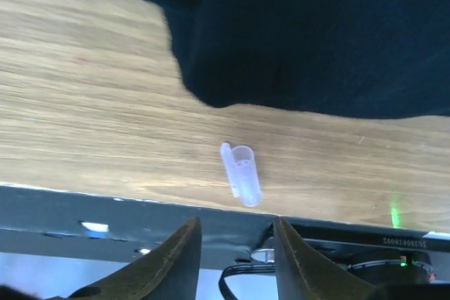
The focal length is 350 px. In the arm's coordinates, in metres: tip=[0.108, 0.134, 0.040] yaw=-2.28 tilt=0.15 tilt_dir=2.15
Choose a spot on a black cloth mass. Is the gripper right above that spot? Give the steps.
Black cloth mass: pixel (372, 43)
Where the gripper would land: (239, 176)
Offset right in the image ≈ 0.032 m
Offset up in the image ≈ 0.092 m
Image right, in the arm's axes = (cos(yaw), sin(yaw)) = (cos(-2.28), sin(-2.28)) = (-0.651, -0.759)
Image up, in the arm's axes = (-sin(yaw), cos(yaw)) = (0.759, -0.651)
Move = offset right · image right + offset up · image up = 0.032 · (-0.651, -0.759) + 0.092 · (0.759, -0.651) = (0.049, -0.084) m
Goal = tip + move = (0.108, 0.134) + (0.049, -0.084) = (0.157, 0.050) m
Length of the move = √(0.049² + (-0.084)²) = 0.097 m
Lined up (within 0.02 m)? 0.097 ≥ 0.02, so no
